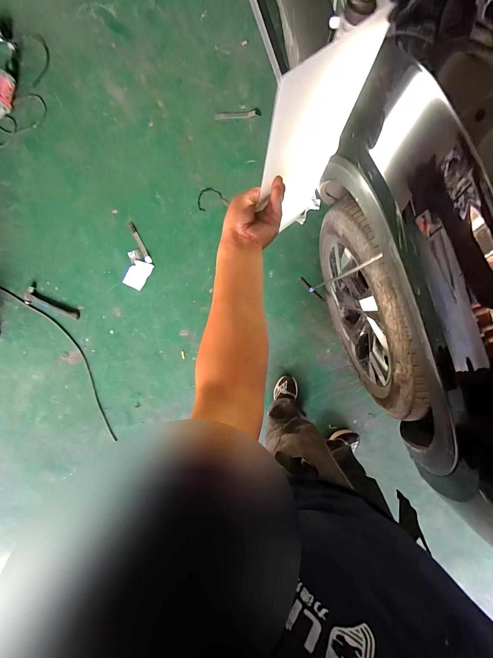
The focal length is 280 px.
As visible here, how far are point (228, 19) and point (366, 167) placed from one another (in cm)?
154.6

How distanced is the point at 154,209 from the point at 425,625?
1.607 meters

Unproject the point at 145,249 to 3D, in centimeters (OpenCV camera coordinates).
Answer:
(-52.9, -41.6, 146.9)

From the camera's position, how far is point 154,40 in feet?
4.614

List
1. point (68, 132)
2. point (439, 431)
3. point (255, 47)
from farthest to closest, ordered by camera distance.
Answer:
point (68, 132), point (255, 47), point (439, 431)

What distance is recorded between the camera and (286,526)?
0.243 metres

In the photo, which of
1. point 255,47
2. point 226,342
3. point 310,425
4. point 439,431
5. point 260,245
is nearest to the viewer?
point 226,342

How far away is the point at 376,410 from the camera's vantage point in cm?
133.5

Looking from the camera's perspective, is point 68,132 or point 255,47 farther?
point 68,132

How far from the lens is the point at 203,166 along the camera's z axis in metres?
1.385

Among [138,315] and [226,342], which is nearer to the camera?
[226,342]

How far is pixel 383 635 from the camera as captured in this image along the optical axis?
18.2 cm

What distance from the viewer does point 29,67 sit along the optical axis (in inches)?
58.24

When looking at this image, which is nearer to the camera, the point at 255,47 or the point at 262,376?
the point at 262,376

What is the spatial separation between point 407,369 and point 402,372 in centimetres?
2.1

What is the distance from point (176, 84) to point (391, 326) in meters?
1.567

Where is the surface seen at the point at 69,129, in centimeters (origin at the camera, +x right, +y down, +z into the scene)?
(-92.4, -104.5, 147.3)

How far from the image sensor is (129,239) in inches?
57.40

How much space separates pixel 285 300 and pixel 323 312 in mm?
193

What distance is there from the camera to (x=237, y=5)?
1386 millimetres

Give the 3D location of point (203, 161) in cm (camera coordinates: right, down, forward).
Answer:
(-21.1, -82.1, 138.3)

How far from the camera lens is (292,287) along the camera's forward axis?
1372 mm

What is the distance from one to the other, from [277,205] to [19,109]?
1.877 m
